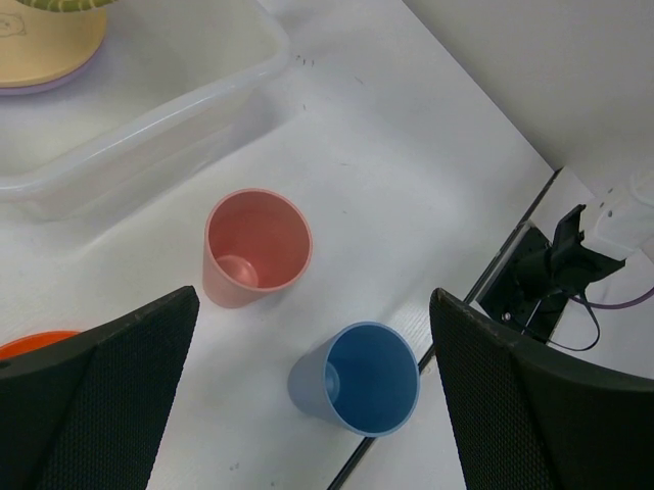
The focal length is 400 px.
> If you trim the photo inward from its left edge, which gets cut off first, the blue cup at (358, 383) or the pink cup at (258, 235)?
The pink cup.
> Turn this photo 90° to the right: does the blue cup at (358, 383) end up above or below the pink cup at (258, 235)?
Below.
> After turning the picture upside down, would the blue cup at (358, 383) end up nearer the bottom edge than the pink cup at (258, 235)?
No.
